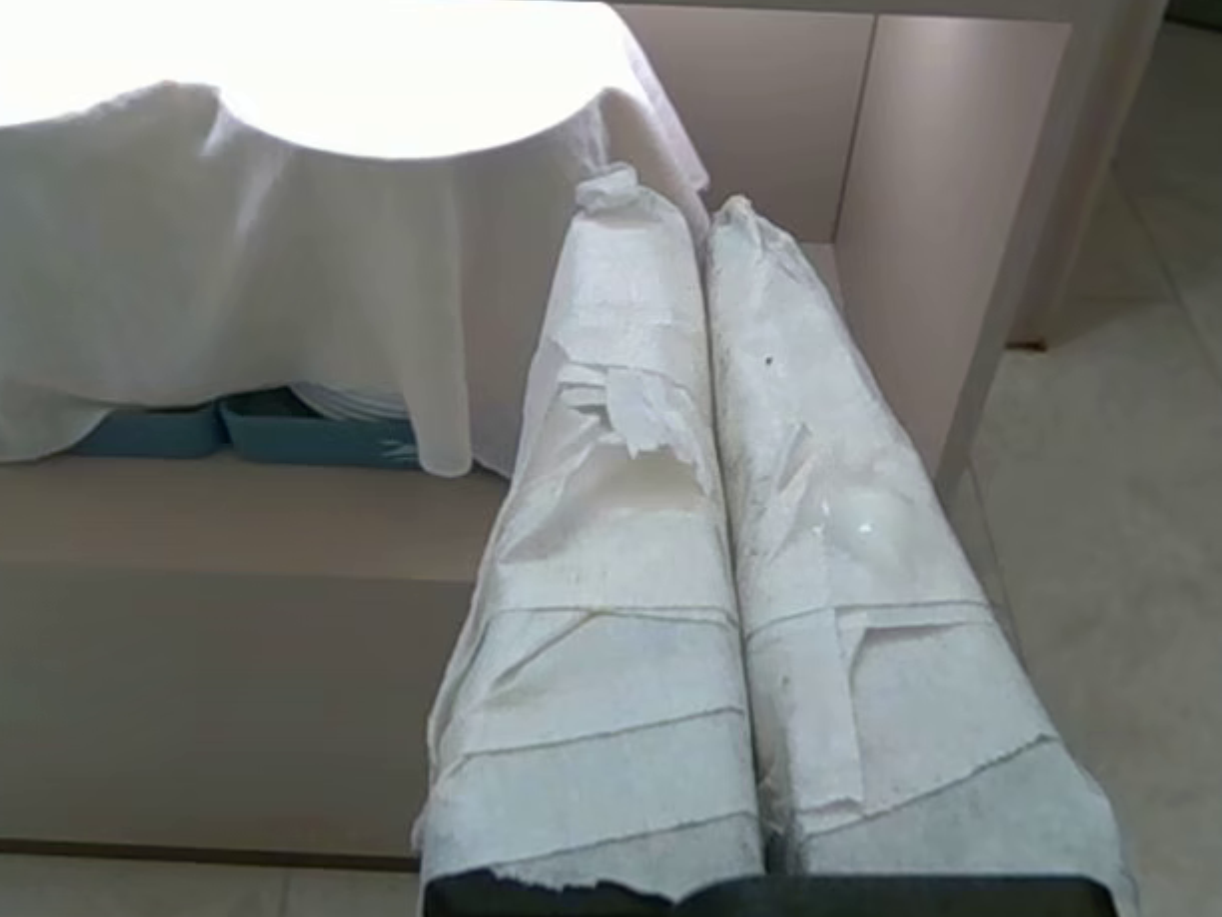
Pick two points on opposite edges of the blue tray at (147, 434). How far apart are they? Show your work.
Actual size ~ 9.5 cm
Opposite edges: (81, 440), (225, 429)
Size in pixels = sqrt((225 - 81)**2 + (440 - 429)**2) = 144 px
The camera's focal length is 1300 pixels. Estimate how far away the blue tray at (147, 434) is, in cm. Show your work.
Distance from the camera = focal length * actual size / size in pixels = 1300 * 9.5 / 144 = 85.8 cm
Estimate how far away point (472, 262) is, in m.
0.737
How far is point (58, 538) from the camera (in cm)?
82.9
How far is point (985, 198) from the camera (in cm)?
66.0
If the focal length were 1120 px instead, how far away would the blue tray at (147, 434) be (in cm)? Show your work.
Distance from the camera = focal length * actual size / size in pixels = 1120 * 9.5 / 144 = 73.9 cm
